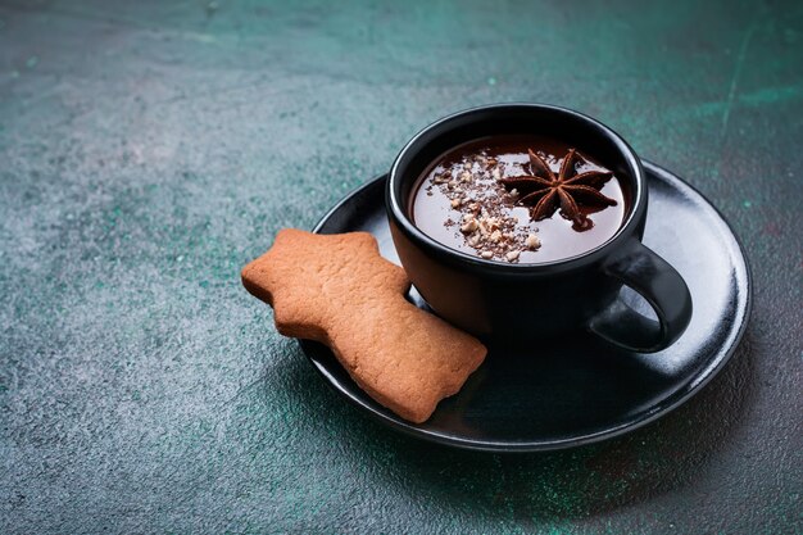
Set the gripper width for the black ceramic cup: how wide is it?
~0.07 m
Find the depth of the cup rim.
~0.41 m
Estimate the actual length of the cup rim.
~0.08 m
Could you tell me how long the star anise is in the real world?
~0.04 m
